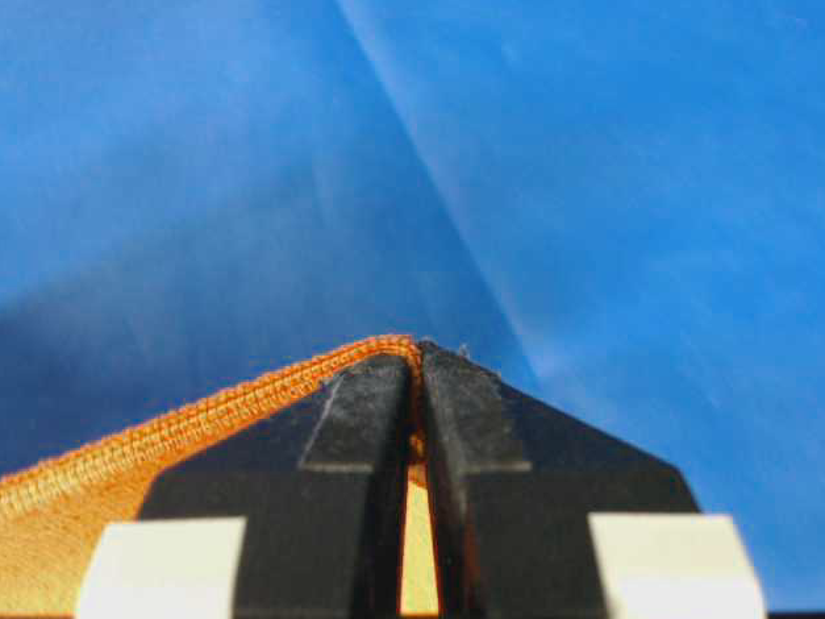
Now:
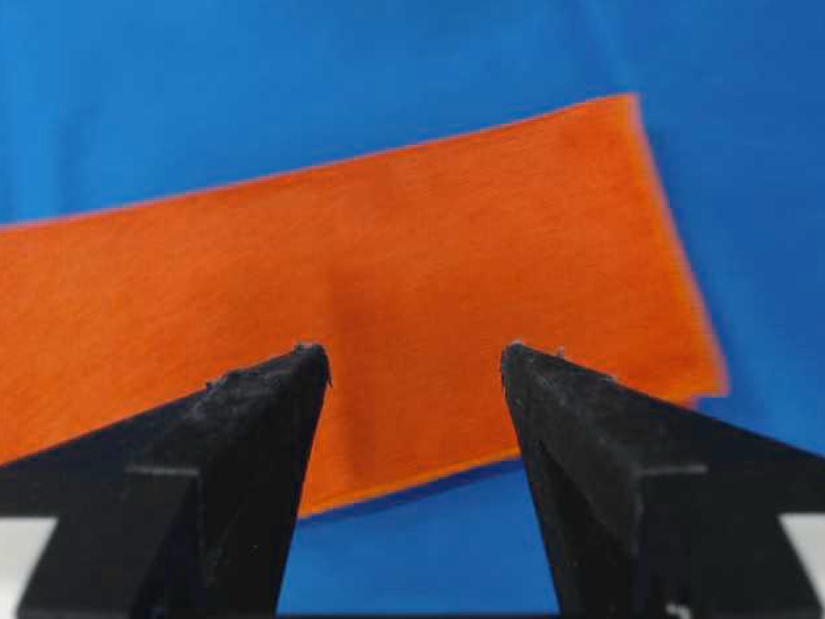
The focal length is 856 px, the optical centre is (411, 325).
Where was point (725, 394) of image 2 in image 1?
hidden
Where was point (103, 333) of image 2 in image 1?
out of view
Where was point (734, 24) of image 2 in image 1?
out of view
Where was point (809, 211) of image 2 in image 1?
[636, 261]
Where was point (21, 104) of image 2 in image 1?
out of view
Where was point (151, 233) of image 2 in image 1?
out of view
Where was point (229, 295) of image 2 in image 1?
out of view
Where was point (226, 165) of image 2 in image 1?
out of view
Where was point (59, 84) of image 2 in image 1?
out of view
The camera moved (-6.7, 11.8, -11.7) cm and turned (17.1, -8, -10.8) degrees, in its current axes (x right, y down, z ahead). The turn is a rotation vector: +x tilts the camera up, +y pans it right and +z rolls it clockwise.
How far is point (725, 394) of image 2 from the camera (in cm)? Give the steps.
Match in image 1: hidden, so can't triangulate
Depth by eye ≈ 32.0 cm
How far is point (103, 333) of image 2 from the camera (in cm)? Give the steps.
Match in image 1: out of view, so can't triangulate
Depth by eye ≈ 33.3 cm
